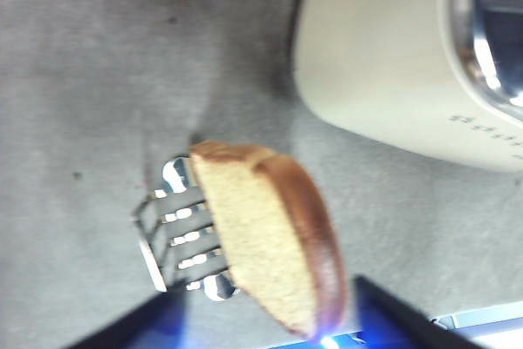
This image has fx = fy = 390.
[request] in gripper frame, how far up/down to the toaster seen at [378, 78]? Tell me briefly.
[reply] The gripper should go 6.4 cm up.
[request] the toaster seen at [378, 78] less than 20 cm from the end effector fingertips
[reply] Yes.
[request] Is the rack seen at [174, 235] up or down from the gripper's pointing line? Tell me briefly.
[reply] You'd move down.
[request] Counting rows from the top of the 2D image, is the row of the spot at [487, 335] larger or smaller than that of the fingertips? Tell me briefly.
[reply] The row number is larger for the spot at [487, 335].
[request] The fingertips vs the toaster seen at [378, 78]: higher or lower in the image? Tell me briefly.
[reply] The fingertips are lower in the image.
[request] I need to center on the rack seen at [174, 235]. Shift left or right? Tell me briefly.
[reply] Left, as far as I can tell.
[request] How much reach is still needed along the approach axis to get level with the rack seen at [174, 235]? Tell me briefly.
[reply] 15.3 cm along the approach axis.
